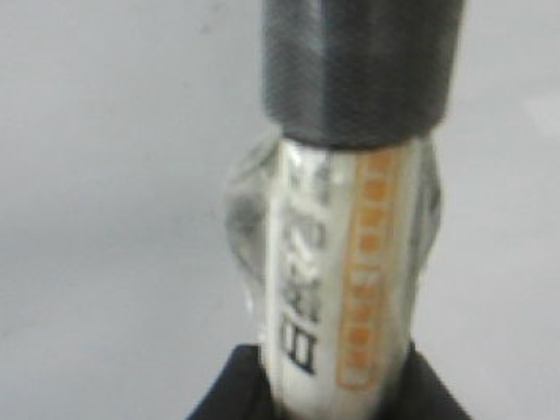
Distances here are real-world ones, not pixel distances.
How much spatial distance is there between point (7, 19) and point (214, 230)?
6.5 cm

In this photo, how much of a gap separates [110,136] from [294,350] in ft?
0.263

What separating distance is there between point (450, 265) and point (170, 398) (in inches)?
3.53

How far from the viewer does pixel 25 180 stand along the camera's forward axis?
0.555ft

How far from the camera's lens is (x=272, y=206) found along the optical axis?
94mm

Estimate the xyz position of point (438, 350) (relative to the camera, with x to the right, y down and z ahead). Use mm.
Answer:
(46, 41, 223)

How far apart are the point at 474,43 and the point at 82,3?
0.250ft

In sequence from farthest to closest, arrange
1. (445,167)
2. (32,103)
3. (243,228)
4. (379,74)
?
1. (445,167)
2. (32,103)
3. (243,228)
4. (379,74)

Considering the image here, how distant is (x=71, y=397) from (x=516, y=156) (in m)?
0.137

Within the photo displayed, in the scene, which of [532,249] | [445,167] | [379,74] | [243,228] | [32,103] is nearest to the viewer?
[379,74]

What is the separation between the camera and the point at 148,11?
0.144 meters

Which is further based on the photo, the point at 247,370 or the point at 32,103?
the point at 32,103

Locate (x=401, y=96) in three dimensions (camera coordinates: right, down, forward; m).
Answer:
(0.013, -0.012, 0.079)

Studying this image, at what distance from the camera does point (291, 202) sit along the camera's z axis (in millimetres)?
90

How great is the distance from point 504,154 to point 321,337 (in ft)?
0.318

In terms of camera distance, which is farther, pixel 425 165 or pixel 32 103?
pixel 32 103

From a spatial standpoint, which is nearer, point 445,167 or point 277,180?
point 277,180

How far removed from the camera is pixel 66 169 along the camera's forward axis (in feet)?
0.551

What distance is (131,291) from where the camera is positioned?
0.637 feet

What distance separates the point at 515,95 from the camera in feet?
0.543

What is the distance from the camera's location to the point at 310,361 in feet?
0.325

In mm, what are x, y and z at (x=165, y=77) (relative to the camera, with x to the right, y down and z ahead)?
(-22, -26, 154)

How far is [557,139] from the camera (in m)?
0.175
